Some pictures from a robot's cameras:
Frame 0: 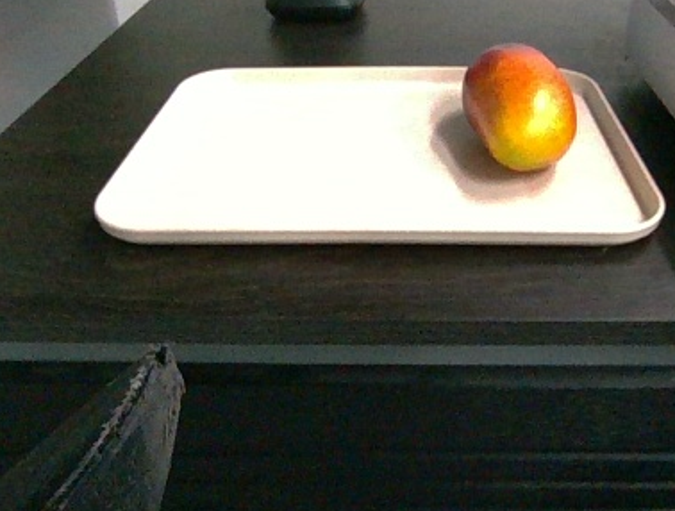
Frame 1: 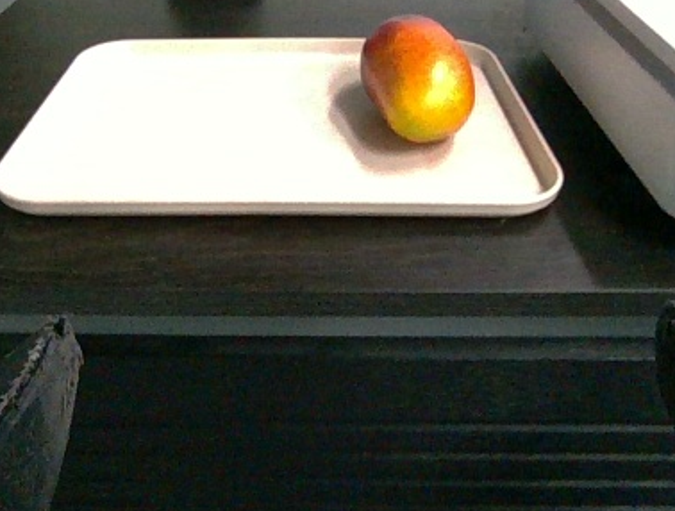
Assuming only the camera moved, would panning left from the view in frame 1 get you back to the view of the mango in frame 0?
Yes.

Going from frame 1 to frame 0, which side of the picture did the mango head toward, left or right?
Right.

